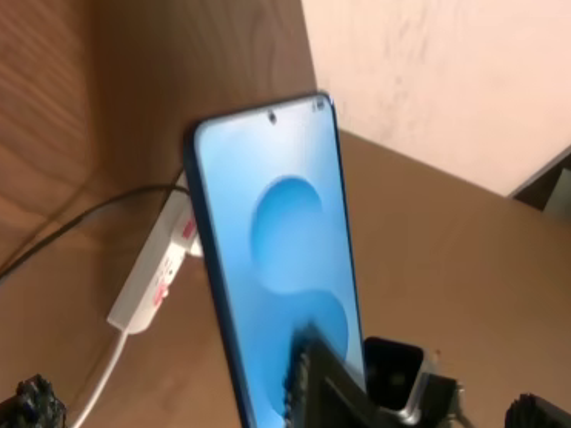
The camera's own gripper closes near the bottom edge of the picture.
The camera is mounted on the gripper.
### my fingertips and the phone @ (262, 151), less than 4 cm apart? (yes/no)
No.

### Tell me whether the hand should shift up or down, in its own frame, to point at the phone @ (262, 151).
Up.

